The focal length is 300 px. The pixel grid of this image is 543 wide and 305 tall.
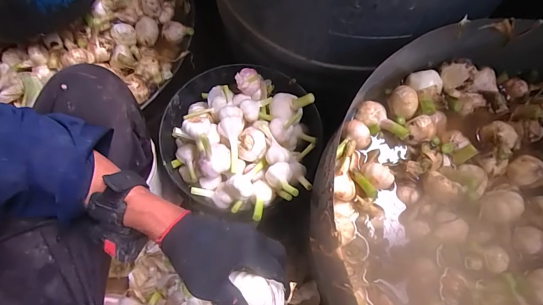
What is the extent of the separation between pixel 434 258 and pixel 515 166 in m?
0.198

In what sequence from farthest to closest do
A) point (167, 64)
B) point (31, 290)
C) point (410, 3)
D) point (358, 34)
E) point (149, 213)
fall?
point (167, 64) > point (358, 34) > point (410, 3) > point (31, 290) > point (149, 213)

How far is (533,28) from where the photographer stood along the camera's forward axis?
450 mm

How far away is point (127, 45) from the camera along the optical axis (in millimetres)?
656

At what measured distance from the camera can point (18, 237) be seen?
1.108 ft

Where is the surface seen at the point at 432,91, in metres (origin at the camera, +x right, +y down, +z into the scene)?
(0.264, -0.101, 0.497)

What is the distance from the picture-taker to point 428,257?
1.419 ft

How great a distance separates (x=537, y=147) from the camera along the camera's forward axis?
488 millimetres

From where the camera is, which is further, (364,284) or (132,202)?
(364,284)

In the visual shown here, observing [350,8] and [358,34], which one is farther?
[358,34]

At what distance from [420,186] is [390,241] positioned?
0.093m

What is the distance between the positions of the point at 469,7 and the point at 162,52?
59.3 centimetres

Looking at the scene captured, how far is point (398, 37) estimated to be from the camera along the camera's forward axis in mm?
455

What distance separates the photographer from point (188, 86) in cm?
58.6

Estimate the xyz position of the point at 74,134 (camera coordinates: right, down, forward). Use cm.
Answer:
(-19.4, -1.8, 29.7)

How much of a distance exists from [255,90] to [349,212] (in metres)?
0.286

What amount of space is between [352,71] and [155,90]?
0.401m

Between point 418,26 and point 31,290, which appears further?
point 418,26

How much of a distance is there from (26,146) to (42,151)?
13mm

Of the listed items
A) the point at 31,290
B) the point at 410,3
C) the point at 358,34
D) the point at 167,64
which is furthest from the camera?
the point at 167,64

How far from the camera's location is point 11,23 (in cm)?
51.9

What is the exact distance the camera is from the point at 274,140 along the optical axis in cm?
52.2

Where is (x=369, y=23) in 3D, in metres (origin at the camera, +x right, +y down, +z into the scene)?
(0.139, -0.184, 0.430)
